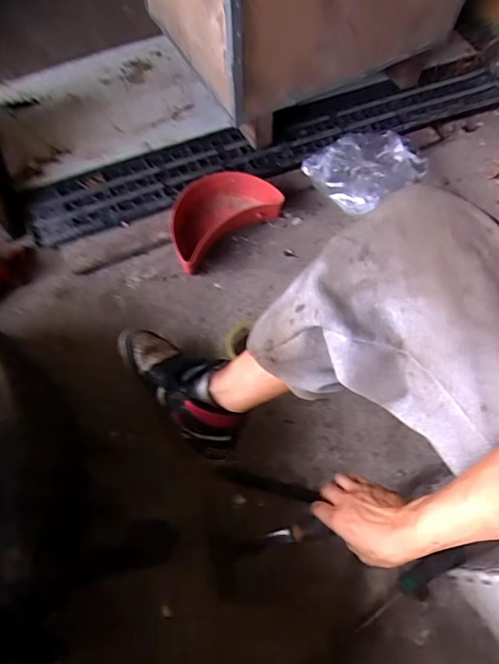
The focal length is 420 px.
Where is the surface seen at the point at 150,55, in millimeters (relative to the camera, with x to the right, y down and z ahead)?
(-248, -696, 1045)

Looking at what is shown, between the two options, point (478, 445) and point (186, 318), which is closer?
point (478, 445)

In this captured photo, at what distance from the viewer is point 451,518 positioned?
1.261 ft

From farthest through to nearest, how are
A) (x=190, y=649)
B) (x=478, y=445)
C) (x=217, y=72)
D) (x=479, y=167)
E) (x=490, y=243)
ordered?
(x=479, y=167)
(x=217, y=72)
(x=190, y=649)
(x=478, y=445)
(x=490, y=243)

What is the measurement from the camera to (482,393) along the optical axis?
0.38 m

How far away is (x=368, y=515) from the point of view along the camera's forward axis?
47.0 centimetres

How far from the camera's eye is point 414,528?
422mm

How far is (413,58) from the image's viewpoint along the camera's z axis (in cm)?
93.1

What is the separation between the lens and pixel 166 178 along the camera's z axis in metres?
0.92

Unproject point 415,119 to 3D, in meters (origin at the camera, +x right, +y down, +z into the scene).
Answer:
(0.388, -0.498, 0.975)

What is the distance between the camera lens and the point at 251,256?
2.909 feet

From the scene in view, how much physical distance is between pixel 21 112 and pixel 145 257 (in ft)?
1.81

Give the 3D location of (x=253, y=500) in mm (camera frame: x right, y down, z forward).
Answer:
(5, 263, 651)

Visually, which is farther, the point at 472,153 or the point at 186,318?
the point at 472,153

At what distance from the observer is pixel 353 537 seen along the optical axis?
46.9 cm

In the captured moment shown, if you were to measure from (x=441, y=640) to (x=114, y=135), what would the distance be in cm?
110.4

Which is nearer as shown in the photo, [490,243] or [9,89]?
[490,243]

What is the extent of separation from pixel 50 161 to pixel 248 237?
0.48 meters

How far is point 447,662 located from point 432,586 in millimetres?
85

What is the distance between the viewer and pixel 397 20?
2.572ft

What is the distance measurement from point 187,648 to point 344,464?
1.127 ft

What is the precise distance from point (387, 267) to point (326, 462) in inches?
15.13

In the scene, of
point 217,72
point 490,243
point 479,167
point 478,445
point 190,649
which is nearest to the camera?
point 490,243
